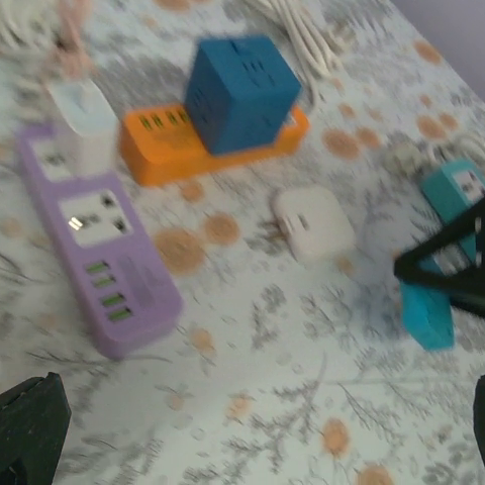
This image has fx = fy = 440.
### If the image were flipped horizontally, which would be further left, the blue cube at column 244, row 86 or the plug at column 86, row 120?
the blue cube

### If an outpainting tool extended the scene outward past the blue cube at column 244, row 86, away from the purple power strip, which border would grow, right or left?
right

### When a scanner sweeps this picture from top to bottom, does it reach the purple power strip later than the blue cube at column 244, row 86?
yes

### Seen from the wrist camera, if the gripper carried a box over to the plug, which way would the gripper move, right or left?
left

